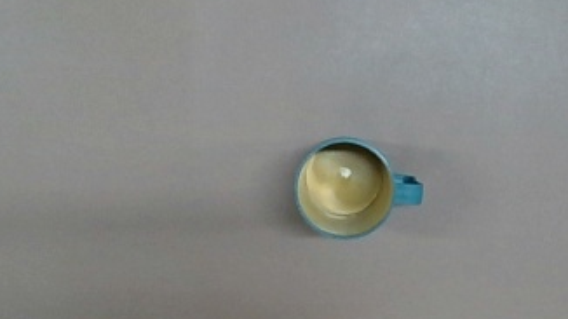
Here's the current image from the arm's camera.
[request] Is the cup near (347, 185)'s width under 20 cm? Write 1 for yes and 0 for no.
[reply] 1
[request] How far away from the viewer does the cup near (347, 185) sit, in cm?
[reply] 62.7 cm
